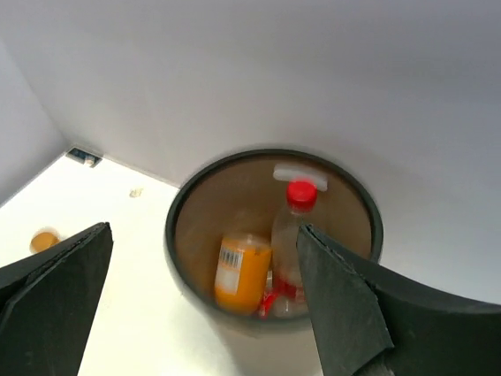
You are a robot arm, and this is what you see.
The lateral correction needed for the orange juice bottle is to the right.
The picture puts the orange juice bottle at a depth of 39.9 cm.
